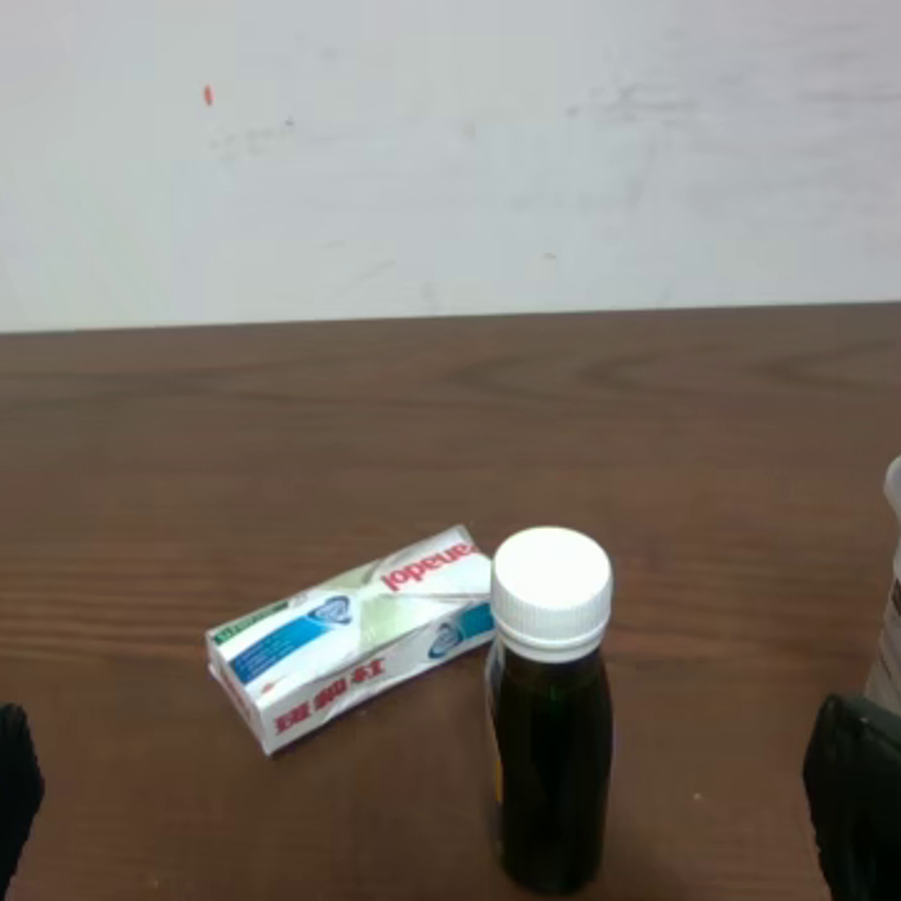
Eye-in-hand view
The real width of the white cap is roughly 28 millimeters.
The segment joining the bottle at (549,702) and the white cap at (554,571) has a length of 34 millimeters.
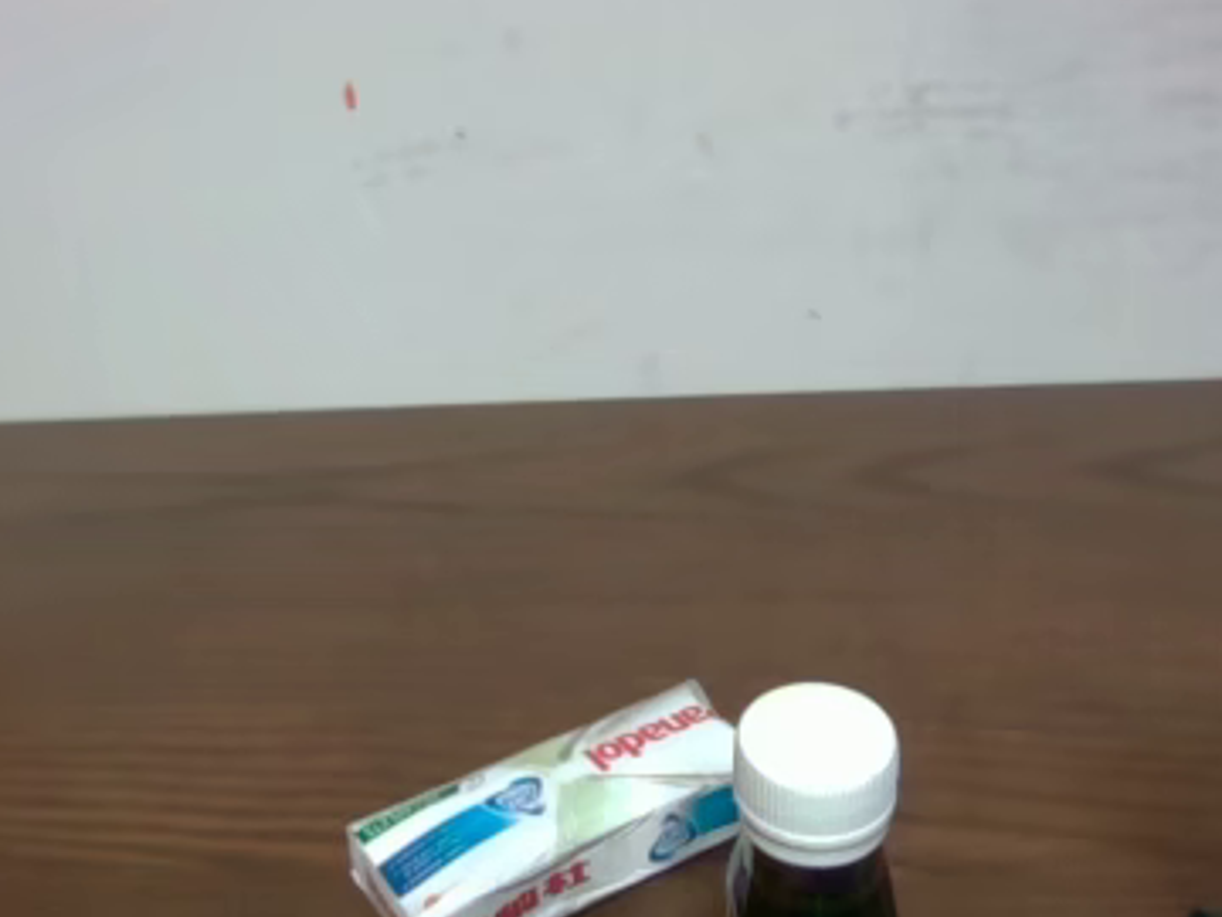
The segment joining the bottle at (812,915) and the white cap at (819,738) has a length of 33 millimeters.
